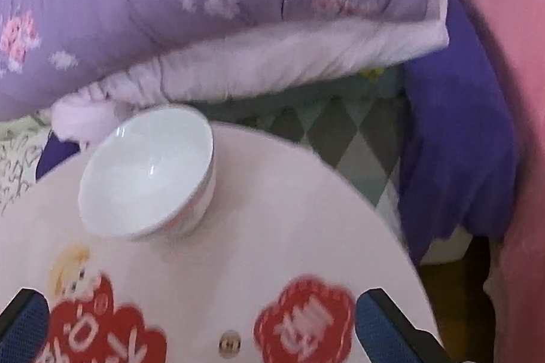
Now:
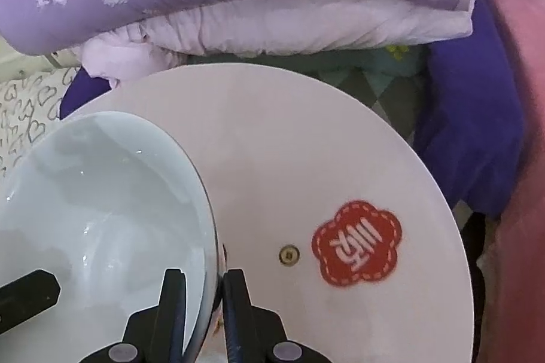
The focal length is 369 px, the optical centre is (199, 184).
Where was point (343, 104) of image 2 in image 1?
[290, 160]
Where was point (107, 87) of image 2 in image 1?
[76, 150]
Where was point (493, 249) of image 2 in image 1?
[499, 273]
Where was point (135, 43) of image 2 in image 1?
[98, 102]
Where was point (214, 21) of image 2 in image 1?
[173, 70]
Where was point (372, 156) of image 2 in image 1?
[322, 221]
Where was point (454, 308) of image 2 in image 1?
out of view
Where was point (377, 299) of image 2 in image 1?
out of view
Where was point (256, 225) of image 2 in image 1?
[196, 310]
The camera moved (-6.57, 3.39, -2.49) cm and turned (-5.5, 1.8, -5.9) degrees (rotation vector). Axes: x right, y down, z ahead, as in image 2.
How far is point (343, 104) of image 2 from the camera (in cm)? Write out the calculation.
Same point in image 1: (290, 160)
Lens distortion: too large to triangulate
Estimated depth ≈ 31.8 cm
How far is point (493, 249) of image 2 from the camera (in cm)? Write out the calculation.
Same point in image 1: (499, 273)
Lens distortion: too large to triangulate
Estimated depth ≈ 48.2 cm
